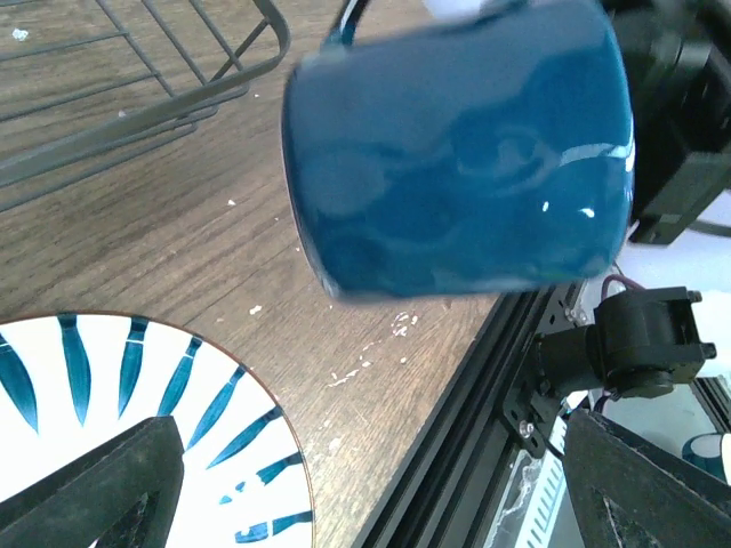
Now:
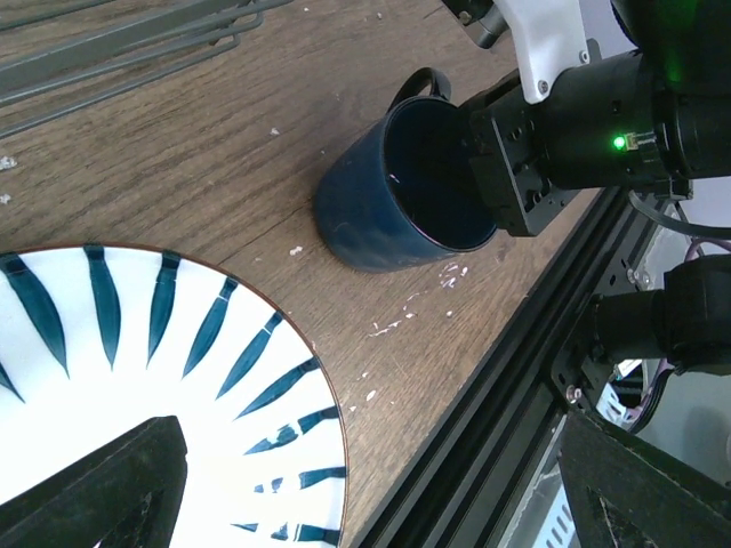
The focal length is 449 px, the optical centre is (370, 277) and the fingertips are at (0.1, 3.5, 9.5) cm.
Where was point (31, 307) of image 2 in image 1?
[5, 375]
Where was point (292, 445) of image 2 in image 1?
[260, 493]
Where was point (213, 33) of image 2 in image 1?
[172, 123]
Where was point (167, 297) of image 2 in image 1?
[135, 358]
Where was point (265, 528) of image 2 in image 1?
out of view
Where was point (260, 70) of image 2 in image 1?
[217, 149]
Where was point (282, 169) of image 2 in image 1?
[240, 236]
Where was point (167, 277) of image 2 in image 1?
[135, 340]
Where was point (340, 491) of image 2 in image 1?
[308, 535]
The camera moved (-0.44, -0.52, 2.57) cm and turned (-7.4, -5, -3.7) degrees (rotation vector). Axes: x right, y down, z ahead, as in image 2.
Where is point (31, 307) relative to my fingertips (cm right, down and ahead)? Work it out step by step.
Match in image 1: (5, 375)
Lens distortion: small
Without the rotation = (5, 375) rotated by (7.4, 5, 3.7) degrees = (68, 291)
Parallax in x = 68 - 31 = 37 px
Pixels from centre = 68 - 370 = -302 px
Depth = (focal length × move right - pixels from centre × move ahead) / parallax = (449 × (-0.44) - (-302) × 2.57) / 37 = (-197.56 - (-776.14)) / 37 = 578.58 / 37 = 15.6 cm
Right of the camera ≈ -12.0 cm
Down from the camera ≈ 1.1 cm
Offset = (right, down, depth) - fingertips = (-12.0, 1.1, 15.6) - (0.1, 3.5, 9.5) = (-12.1, -2.4, 6.1) cm
Would the fingertips close on that exact spot? no
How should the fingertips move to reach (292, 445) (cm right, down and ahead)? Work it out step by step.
Match in image 1: (260, 493)
Lens distortion: small
Without the rotation = (260, 493) rotated by (7.4, 5, 3.7) degrees = (294, 417)
Parallax in y = 417 - 445 = -28 px
Pixels from centre = 417 - 277 = 140 px
Depth = (focal length × move down - pixels from centre × move ahead) / parallax = (449 × (-0.52) - 140 × 2.57) / (-28) = (-233.48 - 359.8) / (-28) = -593.28 / (-28) = 21.2 cm
Right of the camera = (x - centre x) × depth / focal length = (292 - 370) × 21.2 / 449 = -3.7 cm
Down from the camera = (y - centre y) × depth / focal length = (445 - 277) × 21.2 / 449 = 7.9 cm
Offset = (right, down, depth) - fingertips = (-3.7, 7.9, 21.2) - (0.1, 3.5, 9.5) = (-3.8, 4.4, 11.7) cm
Would the fingertips close on that exact spot? no
